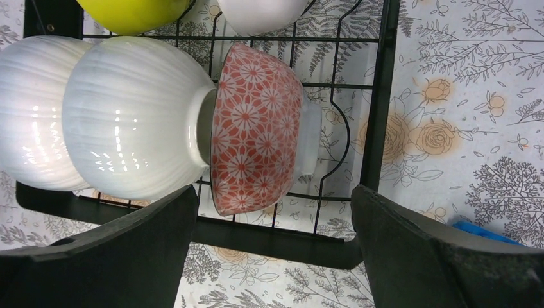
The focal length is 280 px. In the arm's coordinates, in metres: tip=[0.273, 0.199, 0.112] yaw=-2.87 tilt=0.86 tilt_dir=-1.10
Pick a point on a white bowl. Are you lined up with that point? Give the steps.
White bowl: pixel (38, 59)
Going straight down, the gripper lands at: (276, 189)
Gap right in the image ≈ -0.148 m
Gap up in the image ≈ 0.080 m
Image right, in the arm's axes = (cos(yaw), sin(yaw)) = (cos(-2.87), sin(-2.87)) = (-0.963, -0.268)
Image up, in the arm's axes = (-sin(yaw), cos(yaw)) = (0.268, -0.963)
Move = gap right × image right + gap up × image up = -0.148 × (-0.963, -0.268) + 0.080 × (0.268, -0.963) = (0.164, -0.037) m
New position = tip + move = (0.273, 0.199) + (0.164, -0.037) = (0.437, 0.162) m
Distance to move = √(0.164² + (-0.037)²) = 0.168 m
Lined up (within 0.02 m)? 0.168 ≥ 0.02, so no
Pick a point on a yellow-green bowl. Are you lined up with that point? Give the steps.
Yellow-green bowl: pixel (129, 17)
Going straight down, the gripper lands at: (276, 189)
Gap right in the image ≈ -0.113 m
Gap up in the image ≈ 0.119 m
Image right, in the arm's axes = (cos(yaw), sin(yaw)) = (cos(-2.87), sin(-2.87)) = (-0.963, -0.268)
Image up, in the arm's axes = (-sin(yaw), cos(yaw)) = (0.268, -0.963)
Move = gap right × image right + gap up × image up = -0.113 × (-0.963, -0.268) + 0.119 × (0.268, -0.963) = (0.141, -0.084) m
New position = tip + move = (0.273, 0.199) + (0.141, -0.084) = (0.414, 0.115) m
Distance to move = √(0.141² + (-0.084)²) = 0.164 m
Lined up (within 0.02 m)? 0.164 ≥ 0.02, so no
